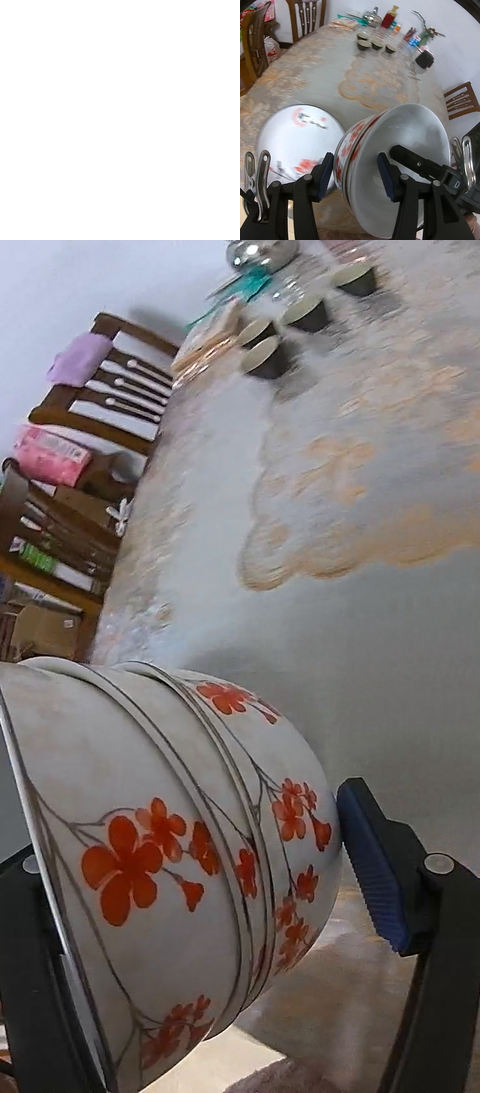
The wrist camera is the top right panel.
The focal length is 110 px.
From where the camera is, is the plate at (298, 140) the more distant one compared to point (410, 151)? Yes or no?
yes
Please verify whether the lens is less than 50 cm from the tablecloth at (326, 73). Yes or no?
yes
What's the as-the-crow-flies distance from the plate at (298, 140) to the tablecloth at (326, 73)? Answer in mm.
about 211 mm
